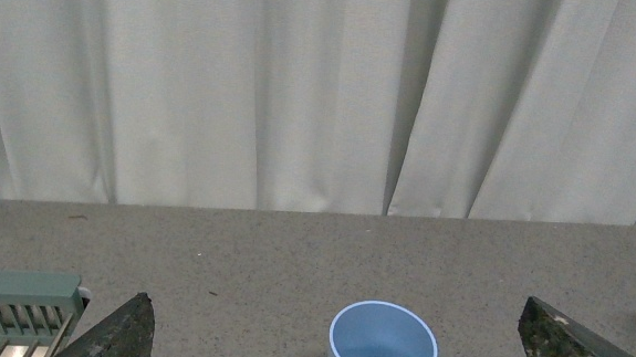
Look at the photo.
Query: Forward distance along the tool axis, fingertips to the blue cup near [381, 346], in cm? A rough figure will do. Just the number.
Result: 19
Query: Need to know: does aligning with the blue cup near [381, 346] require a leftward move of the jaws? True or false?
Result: false
